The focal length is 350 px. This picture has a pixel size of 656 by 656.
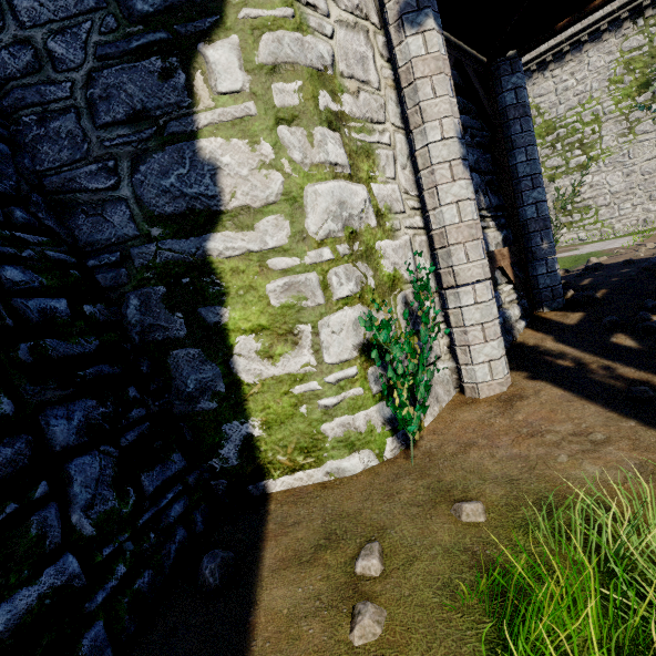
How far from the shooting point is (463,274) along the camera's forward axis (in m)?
4.29

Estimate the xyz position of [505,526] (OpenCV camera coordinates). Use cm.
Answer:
(124, 138, 248)

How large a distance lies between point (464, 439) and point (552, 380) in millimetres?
1508

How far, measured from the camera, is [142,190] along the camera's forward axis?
135 inches

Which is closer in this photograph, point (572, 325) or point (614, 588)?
point (614, 588)

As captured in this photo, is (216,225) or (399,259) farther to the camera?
(399,259)

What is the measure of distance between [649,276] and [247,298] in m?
7.10

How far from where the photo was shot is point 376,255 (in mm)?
3900

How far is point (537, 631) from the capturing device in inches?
65.6

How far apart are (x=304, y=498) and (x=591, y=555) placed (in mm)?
2254

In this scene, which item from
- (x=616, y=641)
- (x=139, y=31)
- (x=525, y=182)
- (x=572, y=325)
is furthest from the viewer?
(x=525, y=182)

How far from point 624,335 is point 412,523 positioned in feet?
14.0

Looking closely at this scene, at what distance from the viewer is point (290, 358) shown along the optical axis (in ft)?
11.6

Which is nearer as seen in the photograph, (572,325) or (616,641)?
(616,641)

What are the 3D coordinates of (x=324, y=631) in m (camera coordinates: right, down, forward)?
(-0.02, 1.72, 2.04)

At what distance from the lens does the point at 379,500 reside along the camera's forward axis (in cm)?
312

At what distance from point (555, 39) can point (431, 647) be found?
33.1 metres

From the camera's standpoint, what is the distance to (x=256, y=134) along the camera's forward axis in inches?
131

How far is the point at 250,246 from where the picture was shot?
11.3ft

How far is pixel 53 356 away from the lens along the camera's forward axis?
8.96ft

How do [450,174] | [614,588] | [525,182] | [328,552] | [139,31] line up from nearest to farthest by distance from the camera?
[614,588], [328,552], [139,31], [450,174], [525,182]

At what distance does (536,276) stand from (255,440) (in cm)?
562

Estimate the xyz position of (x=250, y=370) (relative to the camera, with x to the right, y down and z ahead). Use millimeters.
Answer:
(-771, 424, 3571)
